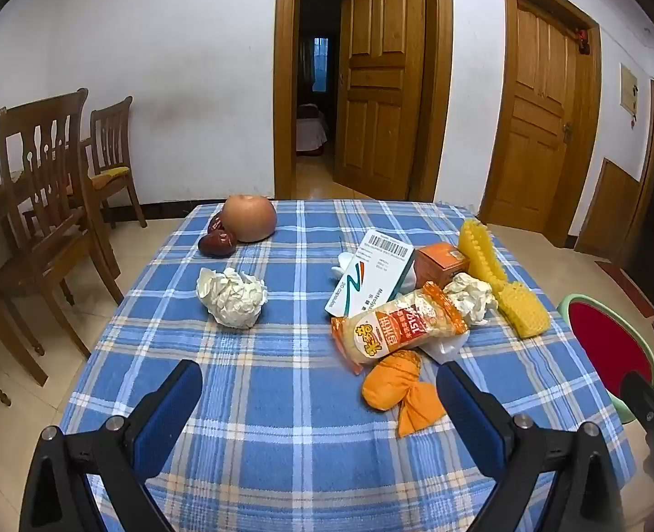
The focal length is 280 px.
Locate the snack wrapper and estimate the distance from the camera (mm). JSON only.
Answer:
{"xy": [398, 329], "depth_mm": 206}

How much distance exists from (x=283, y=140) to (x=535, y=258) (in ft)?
5.910

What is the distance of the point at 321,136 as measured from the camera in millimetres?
3180

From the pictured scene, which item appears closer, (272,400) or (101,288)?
(272,400)

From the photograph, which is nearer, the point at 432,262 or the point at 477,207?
the point at 432,262

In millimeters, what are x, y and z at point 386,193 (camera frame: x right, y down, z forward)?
(446, -539, 2012)

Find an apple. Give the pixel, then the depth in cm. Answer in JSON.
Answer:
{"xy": [250, 218], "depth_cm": 35.1}

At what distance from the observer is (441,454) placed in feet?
0.499

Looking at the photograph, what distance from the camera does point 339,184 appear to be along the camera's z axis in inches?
94.85

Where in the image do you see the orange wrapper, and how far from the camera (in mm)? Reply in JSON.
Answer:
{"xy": [400, 391], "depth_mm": 179}

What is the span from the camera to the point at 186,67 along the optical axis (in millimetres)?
1177

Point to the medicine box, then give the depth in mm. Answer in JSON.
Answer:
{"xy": [370, 272], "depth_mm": 249}

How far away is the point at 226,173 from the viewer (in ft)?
5.214

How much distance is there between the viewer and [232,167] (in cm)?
156.8

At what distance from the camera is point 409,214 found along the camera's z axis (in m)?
0.479

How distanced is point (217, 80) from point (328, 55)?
2609 mm

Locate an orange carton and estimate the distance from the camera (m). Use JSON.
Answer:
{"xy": [443, 263], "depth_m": 0.261}

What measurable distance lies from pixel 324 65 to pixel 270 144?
2.736 metres

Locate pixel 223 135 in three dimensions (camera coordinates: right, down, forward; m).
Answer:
(-0.605, -0.781, 1.449)

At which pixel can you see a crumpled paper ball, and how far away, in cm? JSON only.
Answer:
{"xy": [232, 298], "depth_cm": 22.1}

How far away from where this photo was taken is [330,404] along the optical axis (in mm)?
189

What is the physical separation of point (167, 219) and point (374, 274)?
1.944 metres

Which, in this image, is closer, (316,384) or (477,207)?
(316,384)
